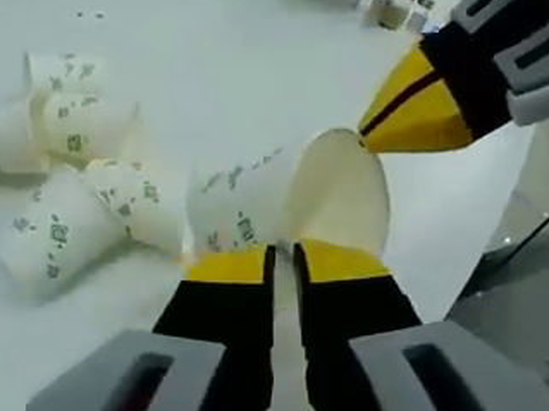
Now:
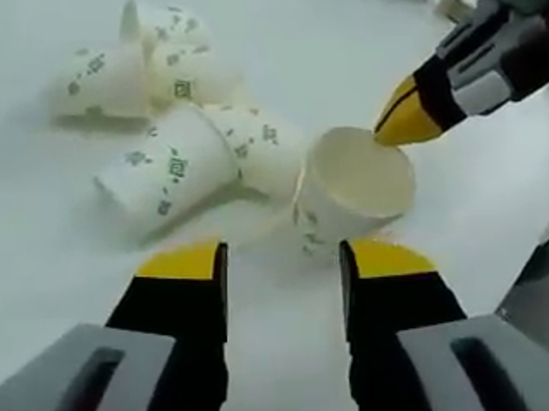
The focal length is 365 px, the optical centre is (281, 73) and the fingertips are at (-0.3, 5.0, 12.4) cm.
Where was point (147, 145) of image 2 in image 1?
[31, 211]
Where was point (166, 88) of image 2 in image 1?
[59, 143]
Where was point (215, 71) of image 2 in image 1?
[107, 120]
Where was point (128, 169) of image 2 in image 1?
[15, 235]
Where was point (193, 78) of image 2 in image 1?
[83, 131]
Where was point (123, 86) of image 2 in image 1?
[17, 146]
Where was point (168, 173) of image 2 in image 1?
[51, 239]
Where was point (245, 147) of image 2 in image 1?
[127, 206]
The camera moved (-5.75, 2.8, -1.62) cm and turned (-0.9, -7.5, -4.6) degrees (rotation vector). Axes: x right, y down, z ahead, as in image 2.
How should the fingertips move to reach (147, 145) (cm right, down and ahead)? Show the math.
In image 1: (31, 211)
Lens distortion: too large to triangulate
Depth by eye: about 22.2 cm
Right of the camera: about -8.7 cm
Down from the camera: about 4.7 cm
From the fingertips = (right, down, depth) - fingertips = (-8.7, 4.7, 22.2) - (-0.3, 5.0, 12.4) = (-8.4, -0.3, 9.8) cm
Is that point where the fingertips would close? no
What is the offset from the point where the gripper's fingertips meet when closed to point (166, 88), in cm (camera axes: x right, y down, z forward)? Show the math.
In image 1: (59, 143)
Lens distortion: too large to triangulate
Depth by eye: about 31.0 cm
Right of the camera: about -10.2 cm
Down from the camera: about 1.3 cm
From the fingertips = (right, down, depth) - fingertips = (-10.2, 1.3, 31.0) - (-0.3, 5.0, 12.4) = (-9.9, -3.7, 18.6) cm
Is that point where the fingertips would close? no
